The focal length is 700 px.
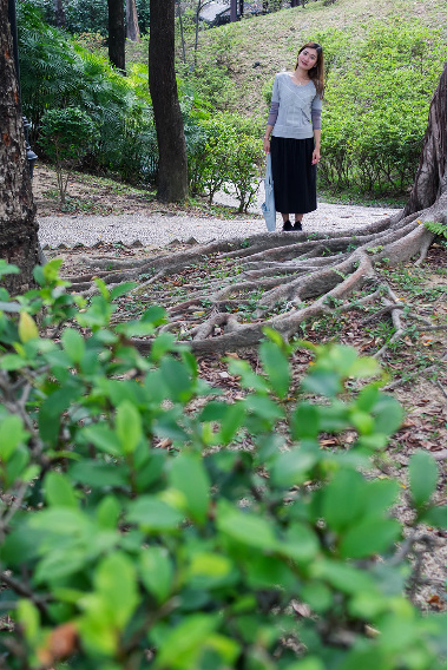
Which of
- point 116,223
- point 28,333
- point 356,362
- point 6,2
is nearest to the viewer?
point 356,362

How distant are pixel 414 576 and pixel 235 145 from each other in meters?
9.90

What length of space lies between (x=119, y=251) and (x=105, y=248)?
215 mm

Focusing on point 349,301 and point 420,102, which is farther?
point 420,102

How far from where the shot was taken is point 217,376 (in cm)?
378

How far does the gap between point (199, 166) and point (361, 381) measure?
7907 mm

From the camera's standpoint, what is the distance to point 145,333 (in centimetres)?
113

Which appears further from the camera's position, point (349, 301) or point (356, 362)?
point (349, 301)

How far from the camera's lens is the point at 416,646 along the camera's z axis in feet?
2.05

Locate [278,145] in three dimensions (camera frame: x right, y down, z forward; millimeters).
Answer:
(511, -1744, 6401)

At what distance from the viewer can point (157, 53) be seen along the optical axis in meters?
9.07

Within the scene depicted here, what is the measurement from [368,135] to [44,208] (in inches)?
214

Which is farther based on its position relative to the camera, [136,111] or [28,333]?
[136,111]

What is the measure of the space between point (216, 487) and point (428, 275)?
4.00 meters

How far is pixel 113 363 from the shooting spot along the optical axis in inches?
46.1

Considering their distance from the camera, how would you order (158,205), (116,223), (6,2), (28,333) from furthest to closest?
(158,205)
(116,223)
(6,2)
(28,333)

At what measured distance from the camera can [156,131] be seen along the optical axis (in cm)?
1014

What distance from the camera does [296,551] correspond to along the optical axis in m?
0.62

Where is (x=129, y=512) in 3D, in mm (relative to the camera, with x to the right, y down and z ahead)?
(-94, 177, 712)

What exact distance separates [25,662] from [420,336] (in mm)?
3532

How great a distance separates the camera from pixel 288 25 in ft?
76.2

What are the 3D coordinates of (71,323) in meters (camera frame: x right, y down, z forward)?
(-0.97, -0.07, 4.49)

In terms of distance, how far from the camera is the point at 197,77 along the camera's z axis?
69.3 ft
